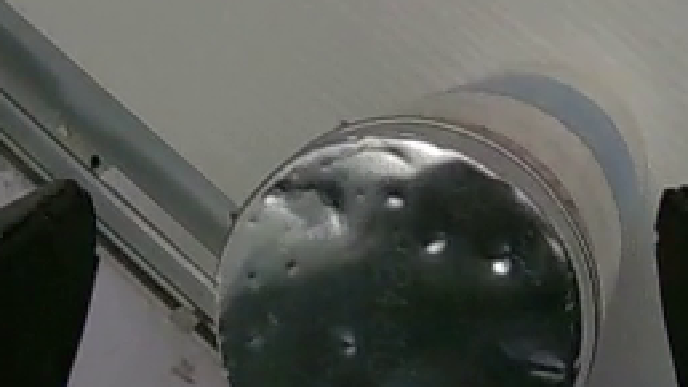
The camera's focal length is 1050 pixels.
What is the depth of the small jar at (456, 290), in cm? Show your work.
Real size ≈ 5.5 cm
Opposite edges: (247, 205), (595, 347)
Size in the image = √((595 − 247)² + (347 − 205)²) = 376 px
Depth = focal length × real size ÷ size in the image = 1050 × 5.5 ÷ 376 = 15.4 cm
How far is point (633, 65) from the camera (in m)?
0.287
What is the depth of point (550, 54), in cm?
29.3
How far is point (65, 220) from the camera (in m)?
0.135
